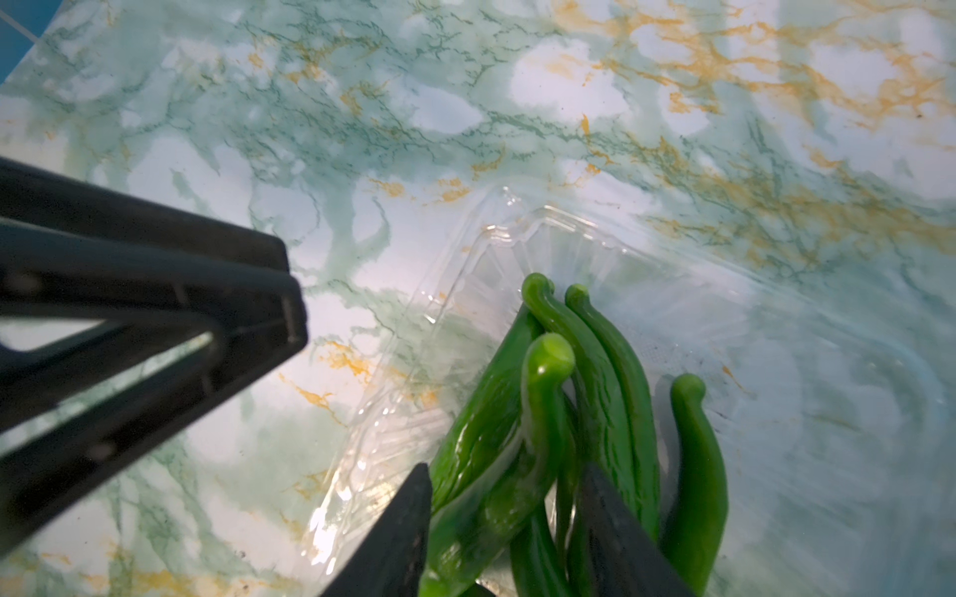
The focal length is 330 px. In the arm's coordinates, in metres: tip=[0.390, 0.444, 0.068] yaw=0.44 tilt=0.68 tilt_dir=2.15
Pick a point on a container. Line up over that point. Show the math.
Container: pixel (824, 401)
Where the gripper would land: (502, 467)
Gap right in the picture ≈ 0.126 m
Gap up in the picture ≈ 0.018 m
Picture right, in the arm's axes = (cos(yaw), sin(yaw)) = (cos(0.44), sin(0.44)) = (0.905, 0.426)
Picture up, in the arm's axes = (-sin(yaw), cos(yaw)) = (-0.426, 0.905)
Move = gap right * picture right + gap up * picture up = 0.126 * (0.905, 0.426) + 0.018 * (-0.426, 0.905) = (0.106, 0.070) m
Target = tip + move = (0.390, 0.444) + (0.106, 0.070) = (0.496, 0.514) m
Length of the move = sqrt(0.106^2 + 0.070^2) = 0.127 m
Lined up before moving (within 0.02 m)? 0.127 >= 0.02, so no
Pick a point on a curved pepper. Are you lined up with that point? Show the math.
Curved pepper: pixel (476, 525)
Where the gripper would land: (502, 467)
Gap right in the picture ≈ -0.009 m
Gap up in the picture ≈ -0.018 m
Picture right, in the arm's axes = (cos(yaw), sin(yaw)) = (cos(0.44), sin(0.44)) = (0.905, 0.426)
Picture up, in the arm's axes = (-sin(yaw), cos(yaw)) = (-0.426, 0.905)
Move = gap right * picture right + gap up * picture up = -0.009 * (0.905, 0.426) + (-0.018) * (-0.426, 0.905) = (0.000, -0.020) m
Target = tip + move = (0.390, 0.444) + (0.000, -0.020) = (0.390, 0.424) m
Length of the move = sqrt(0.000^2 + (-0.020)^2) = 0.02000 m
Lined up (within 0.02 m)? 0.02000 >= 0.02, so no
